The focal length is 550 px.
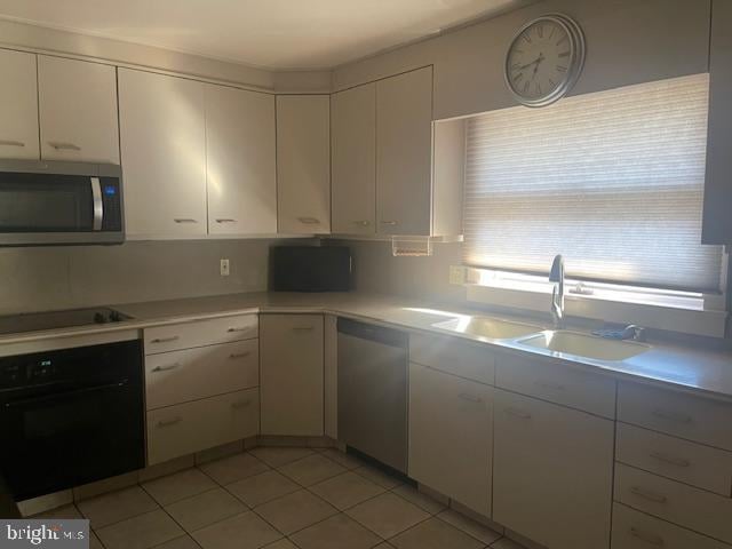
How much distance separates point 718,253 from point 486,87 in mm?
1218

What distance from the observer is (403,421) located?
2713 mm

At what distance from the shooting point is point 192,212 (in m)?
3.13

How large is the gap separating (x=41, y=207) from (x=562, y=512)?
2592 mm

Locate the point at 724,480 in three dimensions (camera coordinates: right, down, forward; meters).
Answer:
(1.07, 0.61, 1.62)

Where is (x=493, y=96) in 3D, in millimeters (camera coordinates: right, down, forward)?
(594, -828, 2543)

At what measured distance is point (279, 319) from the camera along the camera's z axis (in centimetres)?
312

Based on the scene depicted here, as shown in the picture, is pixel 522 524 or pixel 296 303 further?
pixel 296 303

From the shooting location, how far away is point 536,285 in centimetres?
281

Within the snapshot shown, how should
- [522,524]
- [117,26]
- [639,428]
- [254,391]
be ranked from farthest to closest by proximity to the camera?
[254,391] > [117,26] > [522,524] > [639,428]

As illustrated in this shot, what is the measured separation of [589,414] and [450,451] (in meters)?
0.75

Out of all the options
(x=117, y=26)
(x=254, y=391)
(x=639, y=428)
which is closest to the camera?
(x=639, y=428)

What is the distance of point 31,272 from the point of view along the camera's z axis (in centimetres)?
284

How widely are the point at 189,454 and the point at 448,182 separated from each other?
2.05m

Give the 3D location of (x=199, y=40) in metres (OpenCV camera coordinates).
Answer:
(-0.87, -1.23, 2.87)

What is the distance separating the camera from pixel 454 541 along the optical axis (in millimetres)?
2312

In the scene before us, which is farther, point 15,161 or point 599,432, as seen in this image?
point 15,161

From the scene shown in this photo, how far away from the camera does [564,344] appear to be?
8.09ft

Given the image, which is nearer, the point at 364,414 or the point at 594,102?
the point at 594,102

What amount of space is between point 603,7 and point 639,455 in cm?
167

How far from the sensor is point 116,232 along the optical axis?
8.98ft

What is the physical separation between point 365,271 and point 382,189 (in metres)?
0.76

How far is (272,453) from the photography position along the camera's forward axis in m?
3.16
